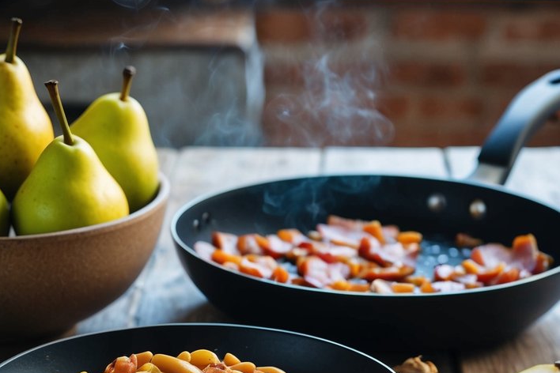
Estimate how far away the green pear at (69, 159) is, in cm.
103.5
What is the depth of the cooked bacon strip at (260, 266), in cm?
117.4
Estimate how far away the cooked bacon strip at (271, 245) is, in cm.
125.6
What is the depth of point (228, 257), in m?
1.193
